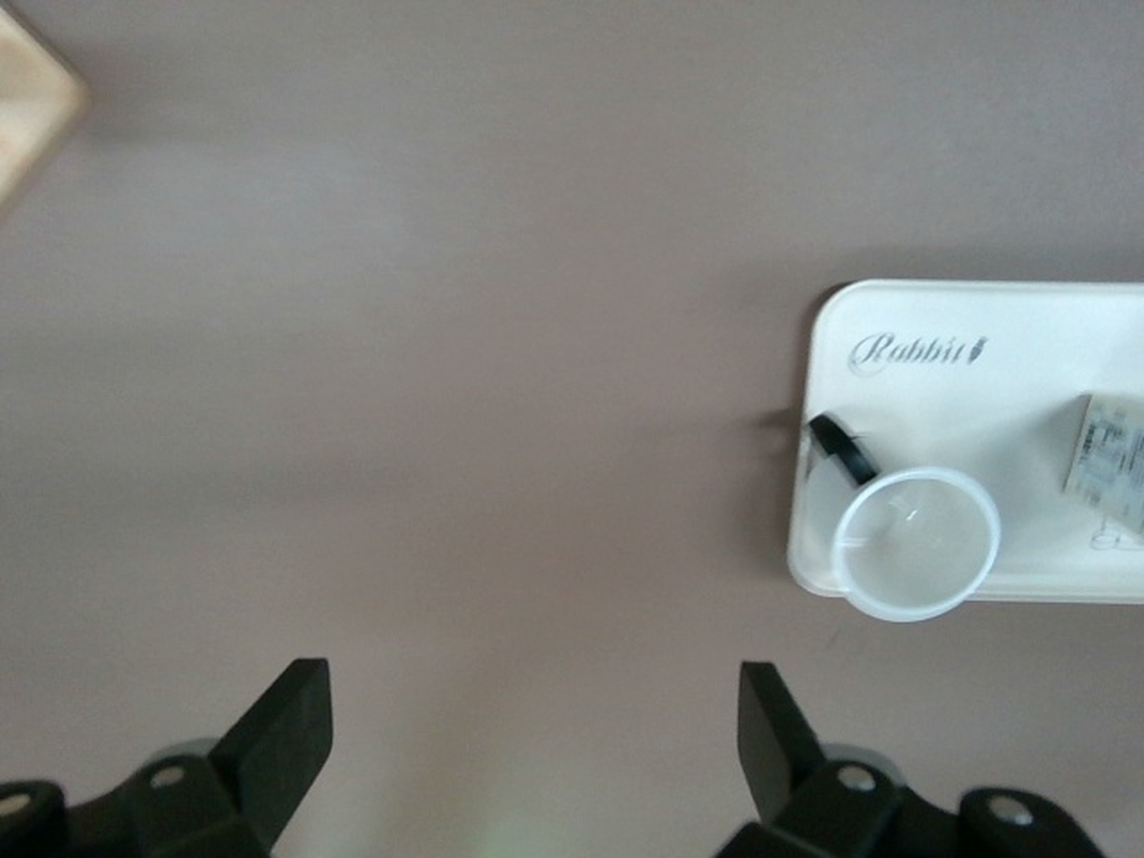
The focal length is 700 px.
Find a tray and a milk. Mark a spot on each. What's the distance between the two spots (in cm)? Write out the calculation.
Tray: pixel (1000, 342), depth ≈ 44.9 cm
Milk: pixel (1118, 449), depth ≈ 42.8 cm
Gap across the image ≈ 9.3 cm
Depth gap = 44.9 - 42.8 = 2.1 cm
Straight-line distance = √(gap across the image² + depth gap²) = √(9.3² + 2.1²) = 9.5 cm
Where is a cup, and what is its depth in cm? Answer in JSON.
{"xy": [914, 542], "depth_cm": 47.5}
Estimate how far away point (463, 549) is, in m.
0.508
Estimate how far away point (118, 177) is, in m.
0.442
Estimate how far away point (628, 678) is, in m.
0.534
